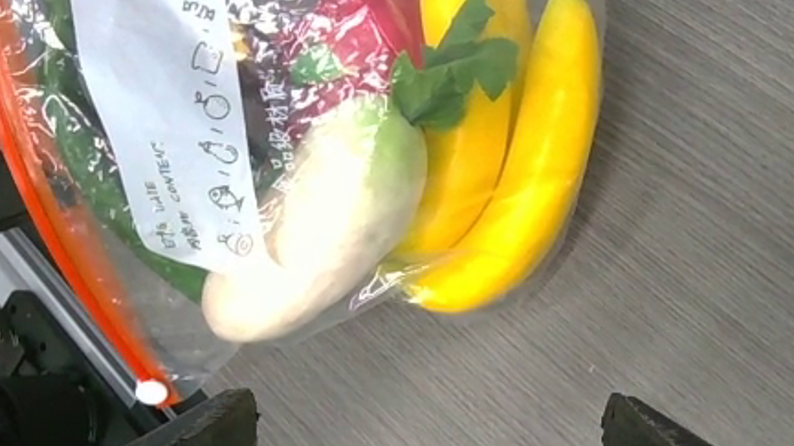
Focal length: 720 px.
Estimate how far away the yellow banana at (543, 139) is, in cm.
30.7
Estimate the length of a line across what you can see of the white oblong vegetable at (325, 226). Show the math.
Real size ≈ 11.5 cm
Opposite edges: (247, 342), (401, 116)
Size in pixels = √((401 − 247)² + (342 − 116)²) = 273 px
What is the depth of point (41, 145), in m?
0.26
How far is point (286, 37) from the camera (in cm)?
25.9
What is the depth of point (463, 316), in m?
0.38
